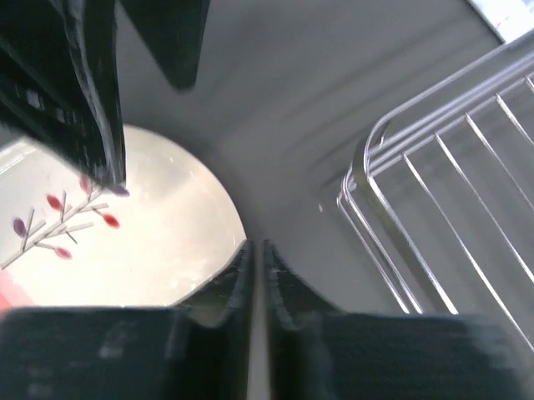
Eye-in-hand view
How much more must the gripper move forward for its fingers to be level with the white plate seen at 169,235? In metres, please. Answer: Still 0.045 m.
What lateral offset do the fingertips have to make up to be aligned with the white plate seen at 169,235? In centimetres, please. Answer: Best guess: 6.2 cm to the left.
